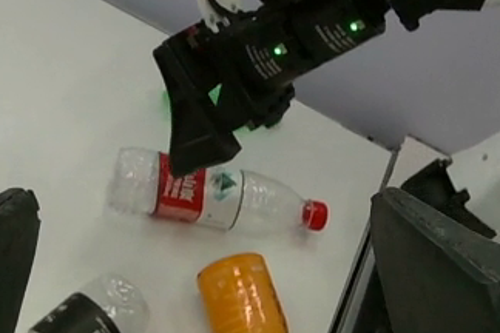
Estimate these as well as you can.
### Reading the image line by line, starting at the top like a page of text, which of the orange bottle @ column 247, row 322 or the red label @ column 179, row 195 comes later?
the orange bottle

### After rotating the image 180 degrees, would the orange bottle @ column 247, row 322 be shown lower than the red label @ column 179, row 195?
no

